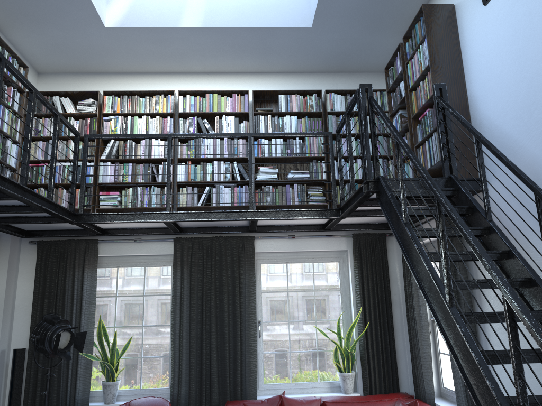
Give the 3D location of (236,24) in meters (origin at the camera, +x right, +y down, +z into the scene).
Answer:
(-0.37, -1.74, 5.10)

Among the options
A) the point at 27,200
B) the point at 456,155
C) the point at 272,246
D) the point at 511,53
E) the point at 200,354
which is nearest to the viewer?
the point at 511,53

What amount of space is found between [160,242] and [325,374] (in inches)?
96.2

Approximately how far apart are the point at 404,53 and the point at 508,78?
146 cm

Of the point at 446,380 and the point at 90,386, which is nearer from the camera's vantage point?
the point at 446,380

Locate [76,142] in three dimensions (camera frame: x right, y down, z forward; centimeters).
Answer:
(-196, -42, 473)

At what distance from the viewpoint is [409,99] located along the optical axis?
4.52m

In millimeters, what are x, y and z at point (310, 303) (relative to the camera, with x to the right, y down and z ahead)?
(469, 1421, 5572)

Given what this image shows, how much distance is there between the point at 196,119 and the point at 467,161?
124 inches

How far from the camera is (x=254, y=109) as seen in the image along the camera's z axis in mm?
5976

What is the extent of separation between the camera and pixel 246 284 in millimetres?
5325

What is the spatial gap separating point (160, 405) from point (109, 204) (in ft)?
7.25

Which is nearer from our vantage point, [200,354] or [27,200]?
[27,200]

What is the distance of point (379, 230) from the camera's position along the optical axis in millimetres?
5681

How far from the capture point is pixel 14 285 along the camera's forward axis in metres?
5.25

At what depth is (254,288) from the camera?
5.37 m

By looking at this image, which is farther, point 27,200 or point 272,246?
point 272,246

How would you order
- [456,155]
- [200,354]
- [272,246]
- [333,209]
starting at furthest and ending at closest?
1. [272,246]
2. [200,354]
3. [333,209]
4. [456,155]

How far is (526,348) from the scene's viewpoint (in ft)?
10.4

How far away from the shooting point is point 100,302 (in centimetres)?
546

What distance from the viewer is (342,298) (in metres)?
5.57

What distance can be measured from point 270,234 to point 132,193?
5.52 feet

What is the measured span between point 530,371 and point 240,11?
168 inches
